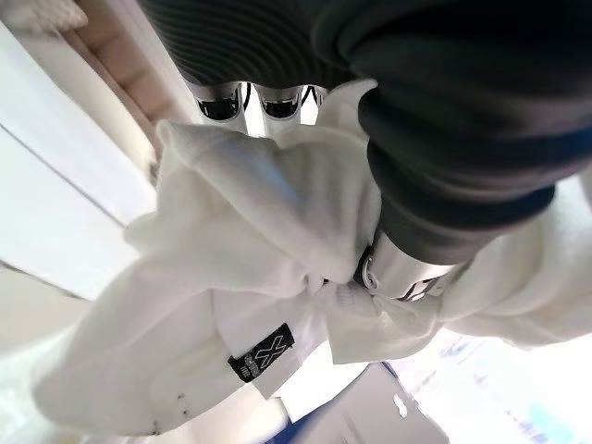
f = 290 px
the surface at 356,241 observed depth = 0.081 m
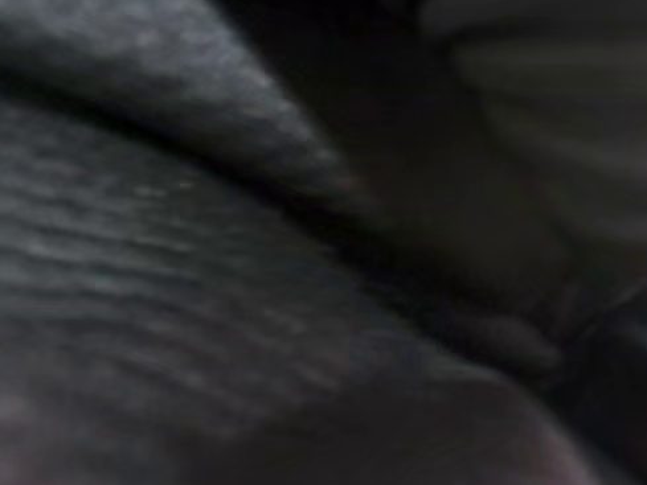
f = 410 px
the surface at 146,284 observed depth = 0.072 m
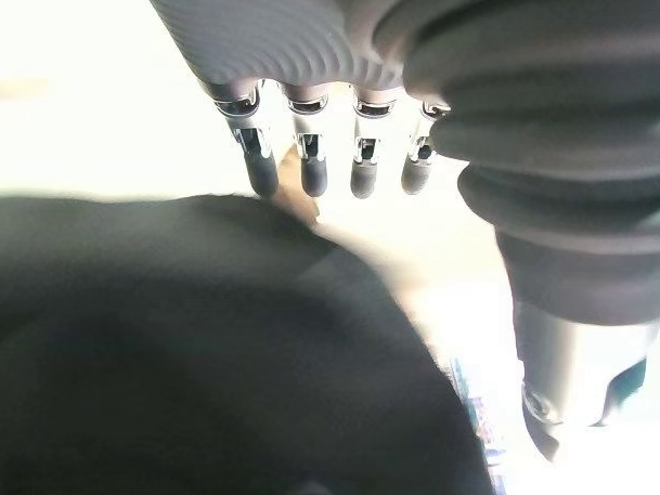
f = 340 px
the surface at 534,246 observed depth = 0.061 m
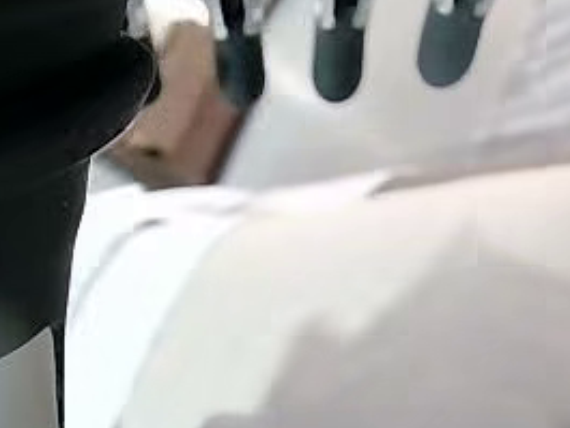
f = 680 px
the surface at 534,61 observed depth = 1.228 m
